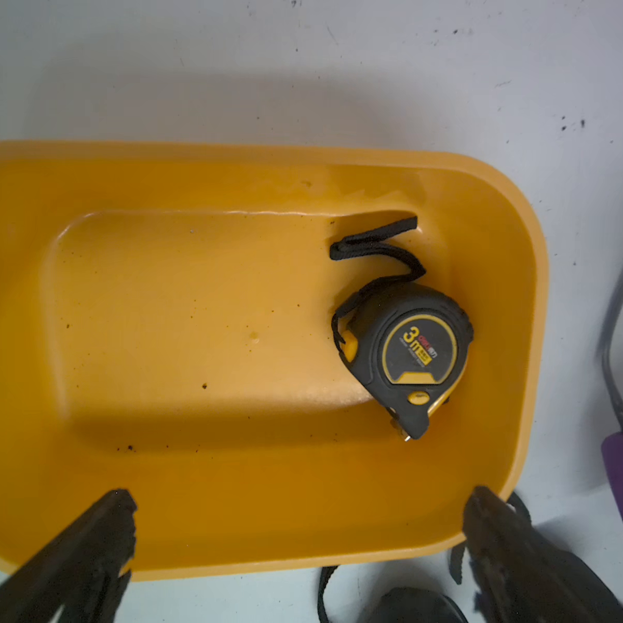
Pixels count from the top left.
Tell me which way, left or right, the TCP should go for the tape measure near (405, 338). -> right
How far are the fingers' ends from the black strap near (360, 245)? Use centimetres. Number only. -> 12.8
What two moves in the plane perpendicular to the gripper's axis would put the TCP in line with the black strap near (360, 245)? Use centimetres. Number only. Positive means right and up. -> 3.2, 3.1
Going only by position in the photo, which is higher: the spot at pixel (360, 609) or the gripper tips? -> The gripper tips.
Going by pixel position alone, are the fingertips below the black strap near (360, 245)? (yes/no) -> Yes.
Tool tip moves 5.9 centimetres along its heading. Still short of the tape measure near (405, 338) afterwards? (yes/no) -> Yes.
